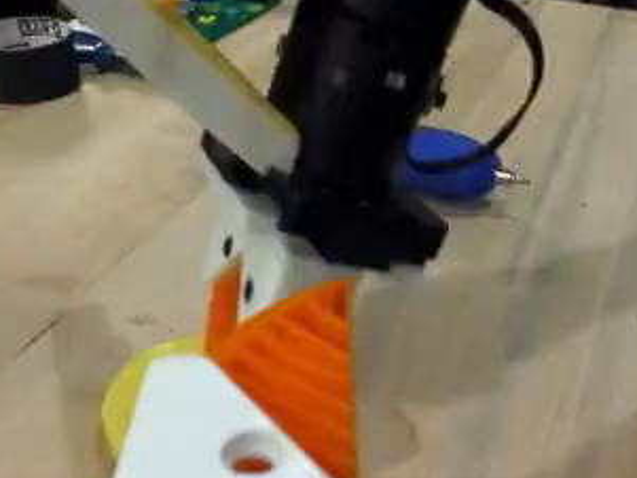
The depth of the spot at pixel x=235, y=256 is 12.1 in.
The range from the camera to the spot at pixel x=246, y=256 is 11.0 in.
Comparing how far the spot at pixel x=104, y=305 and the spot at pixel x=111, y=155 are from the camera, the nearer is the spot at pixel x=104, y=305.
From the viewpoint of this photo, the spot at pixel x=248, y=259 is 11.0 in away.
Checking the spot at pixel x=117, y=30 against the spot at pixel x=140, y=100, the one with less depth is the spot at pixel x=117, y=30.
As the crow flies, the spot at pixel x=117, y=30 to the spot at pixel x=140, y=100 is 18.8 in.
distance from the spot at pixel x=235, y=256 to the spot at pixel x=104, y=305 is roughly 6.9 in
